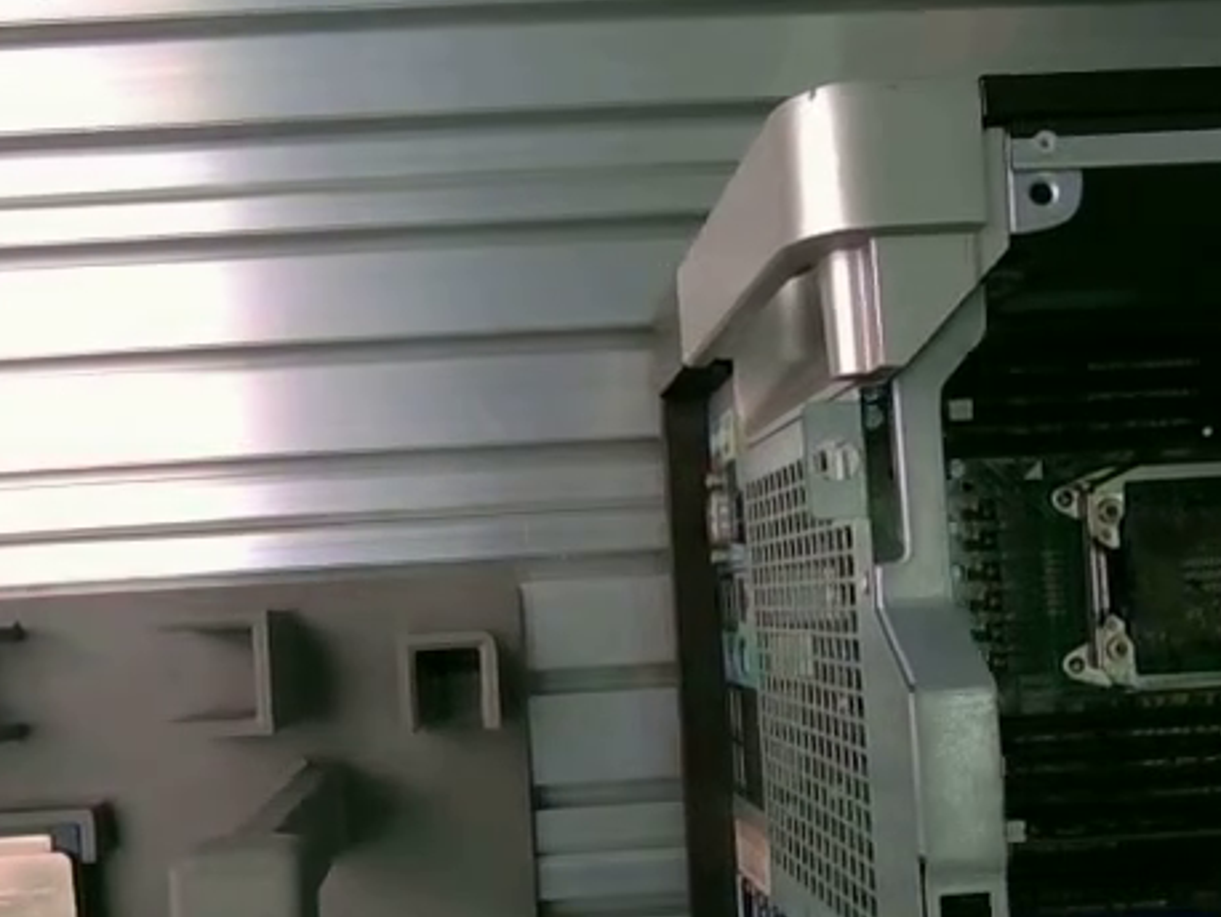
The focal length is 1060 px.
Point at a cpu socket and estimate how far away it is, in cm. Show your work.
Pixel: (1211, 579)
Opposite edges: (1194, 464), (1208, 687)
Size in pixels = √((1208 - 1194)² + (687 - 464)²) = 223 px
Real size ≈ 7.5 cm
Distance from the camera = focal length × real size / size in pixels = 1060 × 7.5 / 223 = 35.7 cm
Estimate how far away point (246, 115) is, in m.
0.373
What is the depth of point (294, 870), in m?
0.222
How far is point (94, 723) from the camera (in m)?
0.359
